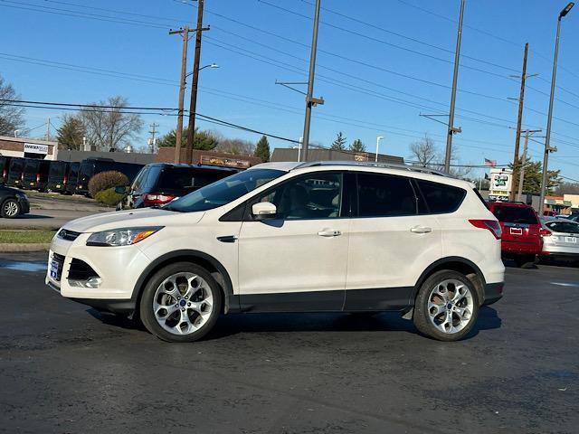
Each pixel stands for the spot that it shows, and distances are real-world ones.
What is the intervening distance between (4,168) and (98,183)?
9.50 meters

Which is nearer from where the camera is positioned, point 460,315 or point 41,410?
point 41,410

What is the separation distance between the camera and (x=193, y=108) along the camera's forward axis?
33625 mm

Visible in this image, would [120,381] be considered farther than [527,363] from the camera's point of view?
No

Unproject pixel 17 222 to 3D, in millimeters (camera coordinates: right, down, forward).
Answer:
(-7708, 167, 19469)

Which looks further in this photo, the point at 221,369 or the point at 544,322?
the point at 544,322

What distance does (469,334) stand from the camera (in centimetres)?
822

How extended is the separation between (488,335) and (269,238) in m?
3.11

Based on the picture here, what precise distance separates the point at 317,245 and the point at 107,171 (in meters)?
35.0

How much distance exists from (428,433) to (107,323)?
13.0 ft

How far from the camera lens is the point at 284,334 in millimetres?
7480

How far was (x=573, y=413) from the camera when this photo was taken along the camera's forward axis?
5355mm

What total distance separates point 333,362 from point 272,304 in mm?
880

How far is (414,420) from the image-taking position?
4.93 metres

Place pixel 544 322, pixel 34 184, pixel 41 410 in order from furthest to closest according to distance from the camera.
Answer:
pixel 34 184 → pixel 544 322 → pixel 41 410

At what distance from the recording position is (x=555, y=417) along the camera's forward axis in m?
5.24

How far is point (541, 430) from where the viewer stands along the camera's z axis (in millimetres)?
4906

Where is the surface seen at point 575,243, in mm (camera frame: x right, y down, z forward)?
(8282, 772, 19859)

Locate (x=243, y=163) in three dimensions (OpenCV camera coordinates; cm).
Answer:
(-432, -509, 6494)

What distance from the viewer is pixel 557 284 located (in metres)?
14.6

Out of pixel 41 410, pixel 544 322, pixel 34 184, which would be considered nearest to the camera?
pixel 41 410

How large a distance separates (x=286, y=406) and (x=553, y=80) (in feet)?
124

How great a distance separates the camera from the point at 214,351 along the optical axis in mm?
6520
